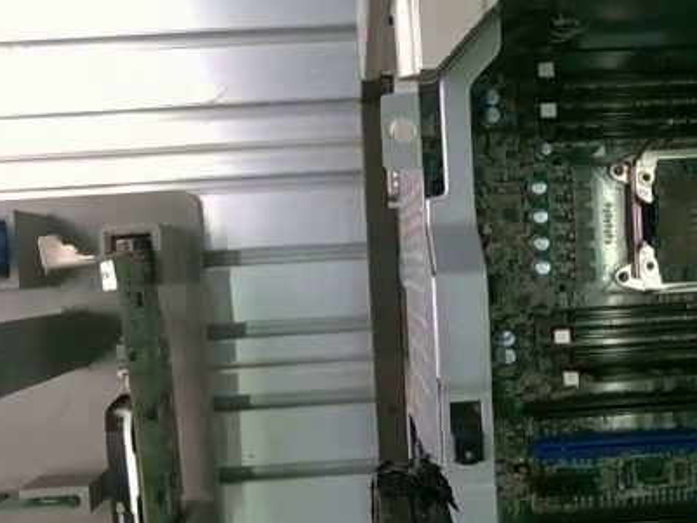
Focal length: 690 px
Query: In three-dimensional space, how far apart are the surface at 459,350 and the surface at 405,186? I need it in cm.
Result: 10.9 centimetres
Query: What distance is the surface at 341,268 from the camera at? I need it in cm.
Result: 37.6 centimetres
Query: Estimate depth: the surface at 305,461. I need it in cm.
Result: 37.6 centimetres
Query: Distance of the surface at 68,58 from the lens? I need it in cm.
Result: 38.0 centimetres
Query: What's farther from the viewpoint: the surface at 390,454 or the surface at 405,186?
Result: The surface at 390,454
